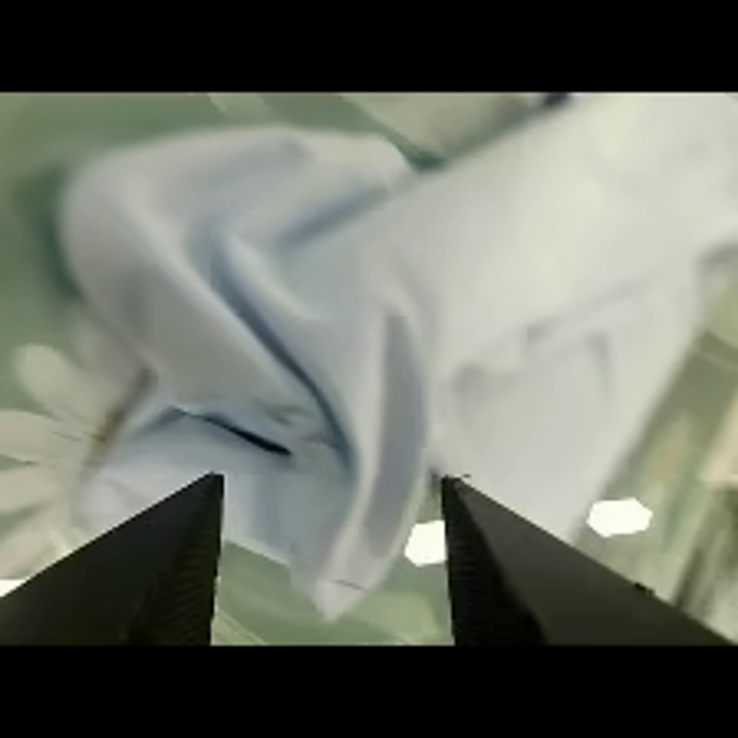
the spot at (x=113, y=453) camera distance: 24.5 cm.
the spot at (x=393, y=594) camera distance: 40.7 cm.
the spot at (x=172, y=387) camera distance: 25.5 cm.
the spot at (x=24, y=545) camera distance: 23.1 cm.
the spot at (x=367, y=624) camera distance: 39.7 cm.
the spot at (x=28, y=331) camera distance: 21.2 cm.
depth reading for the spot at (x=242, y=163): 25.0 cm.
